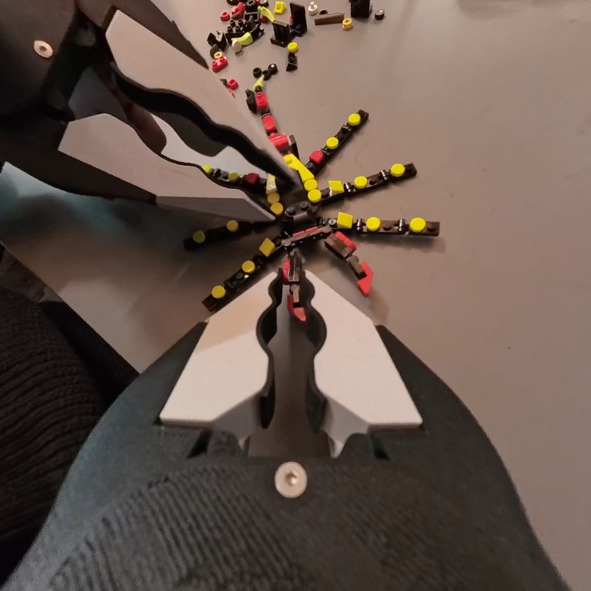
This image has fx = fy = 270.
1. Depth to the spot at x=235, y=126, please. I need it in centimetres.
~13.7cm
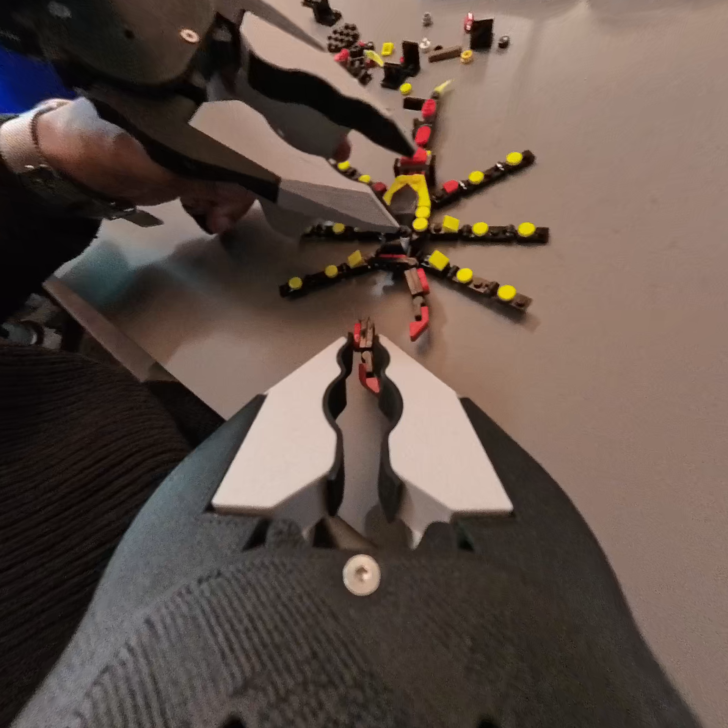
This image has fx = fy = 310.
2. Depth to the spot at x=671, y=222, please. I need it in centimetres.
~15.6cm
